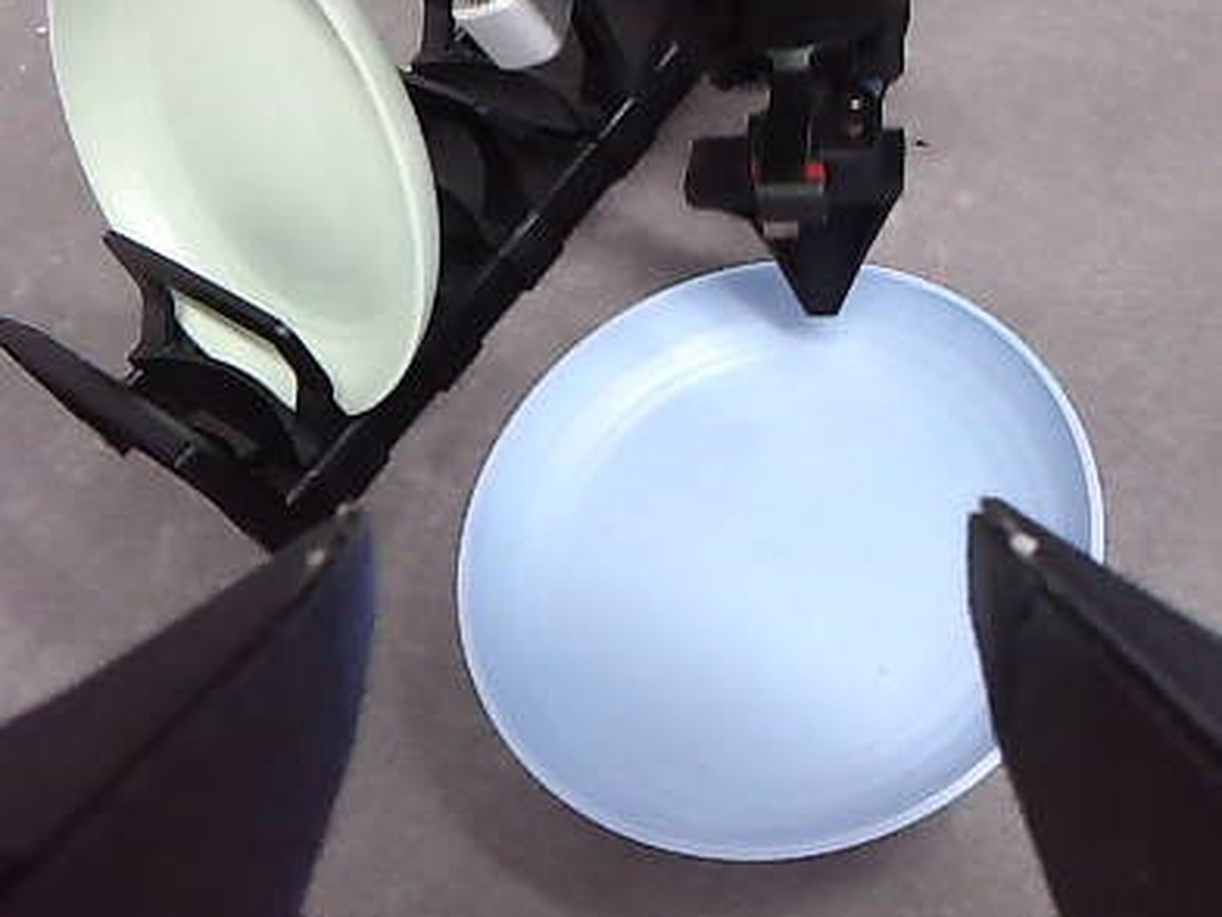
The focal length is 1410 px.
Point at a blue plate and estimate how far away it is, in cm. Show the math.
Pixel: (777, 597)
Edge pixels: (627, 836), (910, 277)
Size in pixels = √((910 - 627)² + (836 - 277)²) = 627 px
Real size ≈ 19.5 cm
Depth = focal length · real size / size in pixels = 1410 · 19.5 / 627 = 43.9 cm
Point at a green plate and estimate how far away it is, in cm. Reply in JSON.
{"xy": [244, 123], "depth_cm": 50.4}
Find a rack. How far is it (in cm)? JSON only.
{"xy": [469, 241], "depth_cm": 54.5}
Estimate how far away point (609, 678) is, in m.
0.44
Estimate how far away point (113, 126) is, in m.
0.54
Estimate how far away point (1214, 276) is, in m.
0.47
